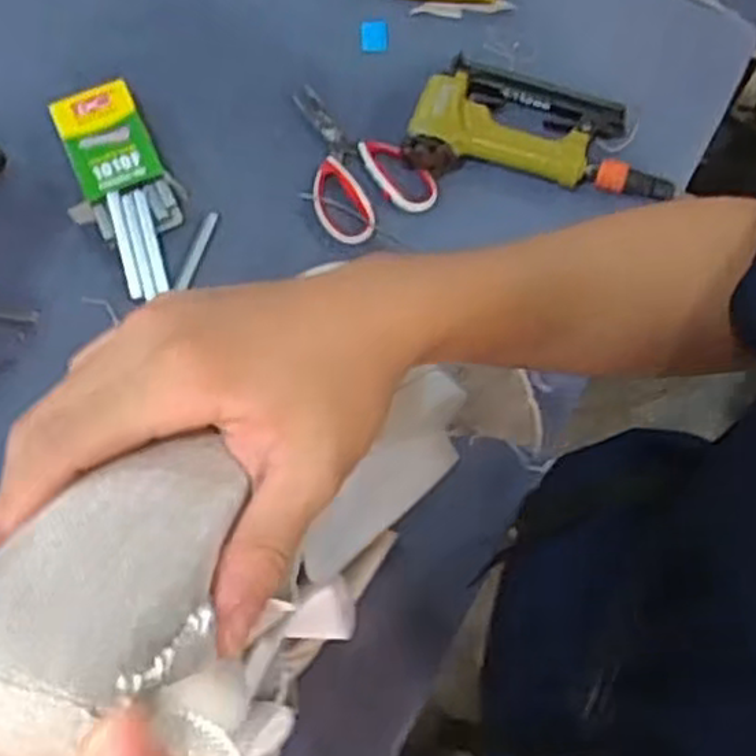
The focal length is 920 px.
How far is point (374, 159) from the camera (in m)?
0.881
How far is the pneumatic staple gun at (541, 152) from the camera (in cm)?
90.1
